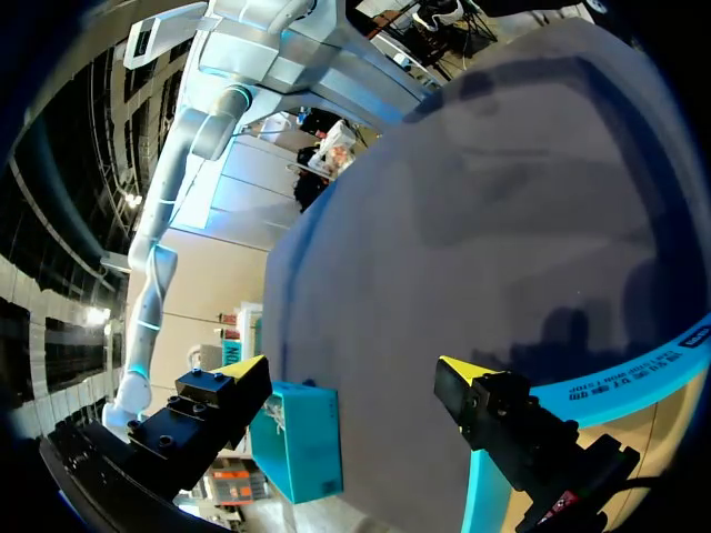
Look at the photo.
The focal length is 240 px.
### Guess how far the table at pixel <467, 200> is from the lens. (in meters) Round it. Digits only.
0.34

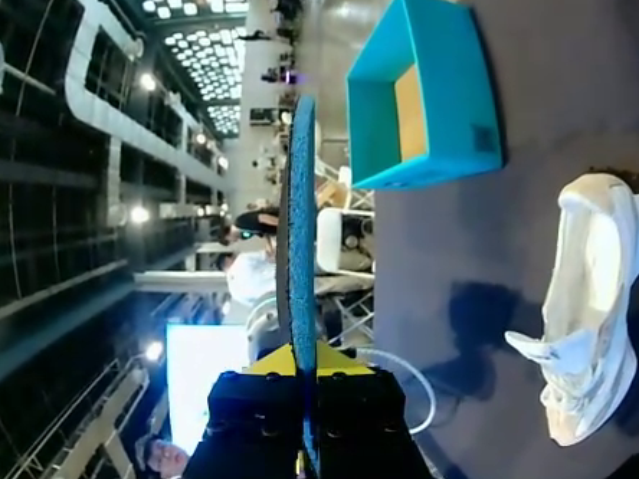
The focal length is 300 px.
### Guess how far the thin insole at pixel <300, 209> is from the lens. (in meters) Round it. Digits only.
0.09

